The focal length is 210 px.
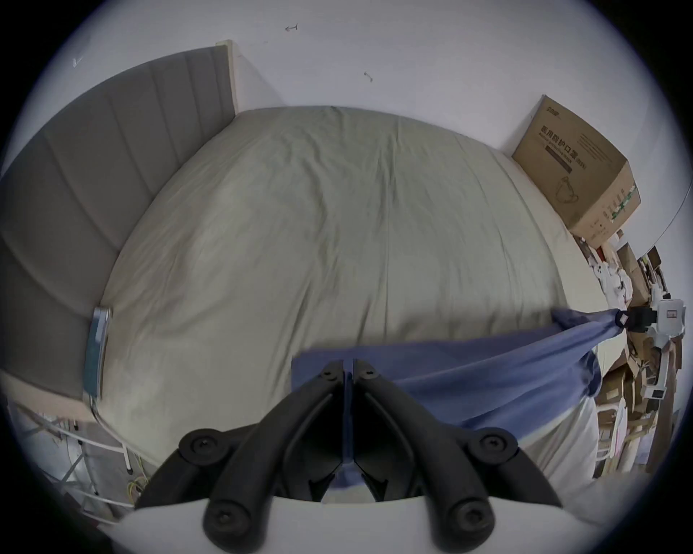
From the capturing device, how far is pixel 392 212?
1.157 feet

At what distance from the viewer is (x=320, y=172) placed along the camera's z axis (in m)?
0.39

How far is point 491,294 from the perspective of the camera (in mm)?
291

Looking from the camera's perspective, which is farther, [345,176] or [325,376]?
[345,176]

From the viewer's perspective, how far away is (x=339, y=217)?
1.082 feet

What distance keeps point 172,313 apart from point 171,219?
0.21 m

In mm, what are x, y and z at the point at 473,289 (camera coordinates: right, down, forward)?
(203, 19, 291)

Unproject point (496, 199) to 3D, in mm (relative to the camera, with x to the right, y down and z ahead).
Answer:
(423, -222, 455)

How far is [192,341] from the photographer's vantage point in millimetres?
204

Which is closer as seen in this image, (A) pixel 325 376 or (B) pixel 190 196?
(A) pixel 325 376

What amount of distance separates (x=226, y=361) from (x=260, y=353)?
0.04m

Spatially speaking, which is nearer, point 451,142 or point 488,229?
point 488,229

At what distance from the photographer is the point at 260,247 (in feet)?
0.93

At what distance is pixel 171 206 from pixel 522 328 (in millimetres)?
722

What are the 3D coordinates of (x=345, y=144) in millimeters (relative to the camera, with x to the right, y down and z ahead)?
(-3, -361, 478)

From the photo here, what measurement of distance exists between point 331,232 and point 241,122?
0.70m

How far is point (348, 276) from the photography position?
10.88 inches

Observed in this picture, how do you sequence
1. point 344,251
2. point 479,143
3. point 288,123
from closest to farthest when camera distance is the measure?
point 344,251 < point 288,123 < point 479,143

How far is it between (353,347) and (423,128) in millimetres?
884

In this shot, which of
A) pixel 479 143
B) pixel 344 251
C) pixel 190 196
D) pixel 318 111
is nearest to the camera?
pixel 344 251

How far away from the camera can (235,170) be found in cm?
38.1

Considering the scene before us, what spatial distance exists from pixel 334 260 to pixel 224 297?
0.16 m

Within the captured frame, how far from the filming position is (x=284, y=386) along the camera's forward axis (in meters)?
0.20
